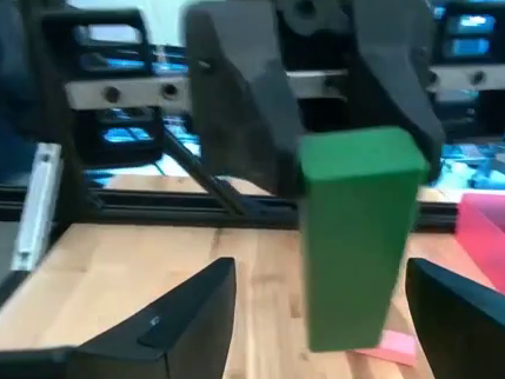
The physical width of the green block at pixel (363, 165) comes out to twenty-three millimetres.
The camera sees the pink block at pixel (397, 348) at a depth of three hundred thirty-five millimetres.
